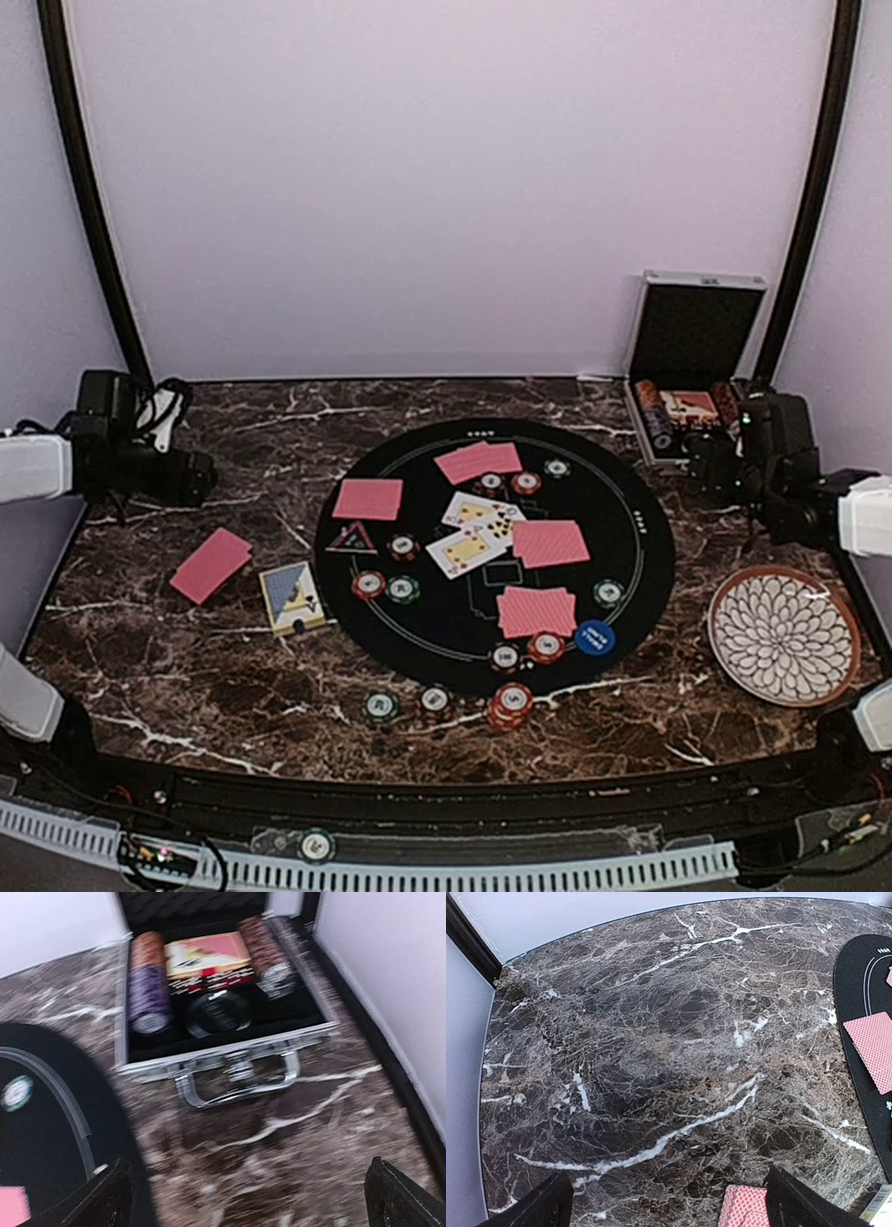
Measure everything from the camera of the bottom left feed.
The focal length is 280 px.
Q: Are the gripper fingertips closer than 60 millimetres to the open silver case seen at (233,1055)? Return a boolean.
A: false
